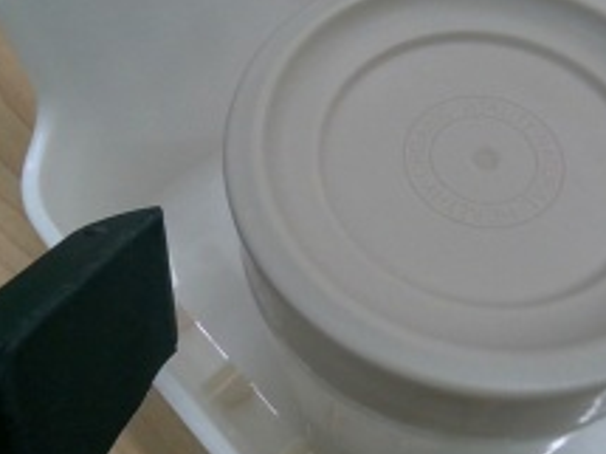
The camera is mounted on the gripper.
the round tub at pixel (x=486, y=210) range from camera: 4 inches.
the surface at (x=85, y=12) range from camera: 5 inches.
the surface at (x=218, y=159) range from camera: 8 inches.
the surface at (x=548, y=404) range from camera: 3 inches.
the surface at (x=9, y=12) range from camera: 5 inches.
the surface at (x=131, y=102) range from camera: 6 inches.
